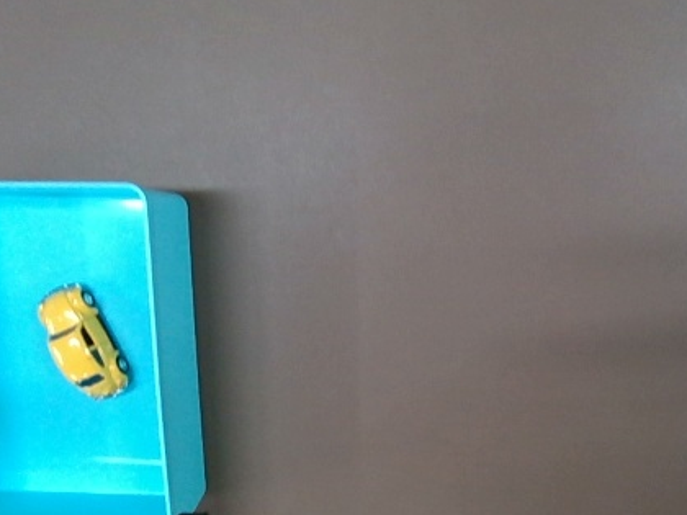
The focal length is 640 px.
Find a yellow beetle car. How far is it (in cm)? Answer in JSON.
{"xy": [82, 349], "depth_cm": 57.8}
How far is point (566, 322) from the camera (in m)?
0.600
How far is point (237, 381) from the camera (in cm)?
61.7
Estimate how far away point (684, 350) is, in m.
0.604
